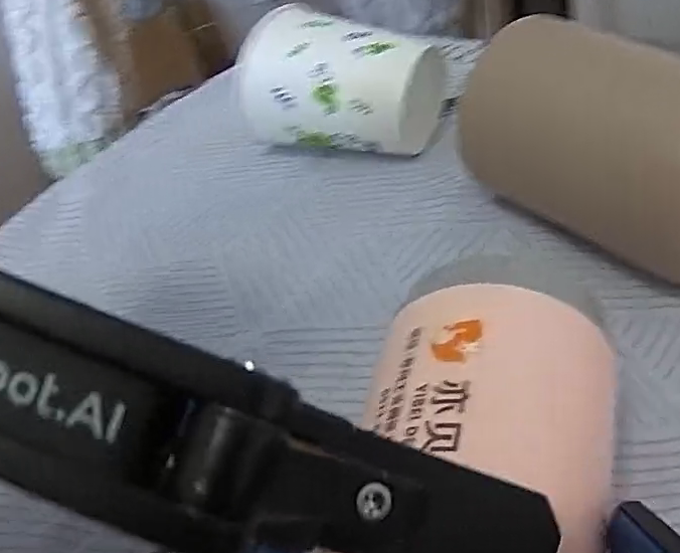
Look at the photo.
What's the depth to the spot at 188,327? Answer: 282 mm
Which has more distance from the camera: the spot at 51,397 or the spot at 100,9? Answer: The spot at 100,9
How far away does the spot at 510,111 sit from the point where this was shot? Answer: 259 mm
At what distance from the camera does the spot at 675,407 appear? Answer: 211 mm
